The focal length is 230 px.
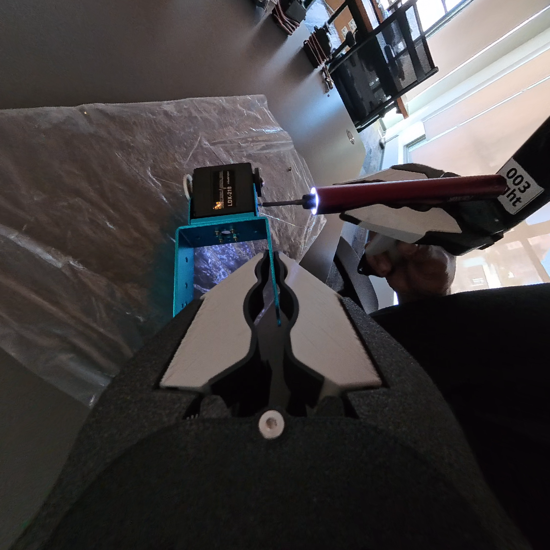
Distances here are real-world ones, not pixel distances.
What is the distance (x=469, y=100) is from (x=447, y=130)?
792 mm

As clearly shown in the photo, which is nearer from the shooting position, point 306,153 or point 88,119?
point 88,119

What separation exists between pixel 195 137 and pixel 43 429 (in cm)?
20.1

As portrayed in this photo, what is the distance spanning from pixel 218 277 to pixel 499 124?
4.187m

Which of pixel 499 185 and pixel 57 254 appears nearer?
pixel 57 254

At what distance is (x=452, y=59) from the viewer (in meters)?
4.240

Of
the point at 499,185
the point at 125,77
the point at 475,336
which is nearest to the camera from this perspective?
the point at 125,77

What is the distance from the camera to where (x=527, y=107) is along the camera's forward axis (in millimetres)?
2642

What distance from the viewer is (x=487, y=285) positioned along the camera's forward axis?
1811mm

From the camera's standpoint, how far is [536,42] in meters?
3.533

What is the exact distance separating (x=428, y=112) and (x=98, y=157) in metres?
5.994

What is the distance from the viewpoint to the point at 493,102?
317.3 centimetres

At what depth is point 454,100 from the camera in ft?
13.048

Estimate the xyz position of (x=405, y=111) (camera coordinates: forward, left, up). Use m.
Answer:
(1.788, -1.013, 1.271)

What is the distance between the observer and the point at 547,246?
1676 millimetres

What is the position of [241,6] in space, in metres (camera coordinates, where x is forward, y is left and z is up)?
(0.299, 0.043, 0.348)

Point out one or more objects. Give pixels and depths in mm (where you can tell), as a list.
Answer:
- screwdriver (402, 193): 172 mm
- blue metal U-bracket (184, 268): 139 mm
- black servo (221, 192): 149 mm
- clear plastic bag (89, 193)

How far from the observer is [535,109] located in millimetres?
2536
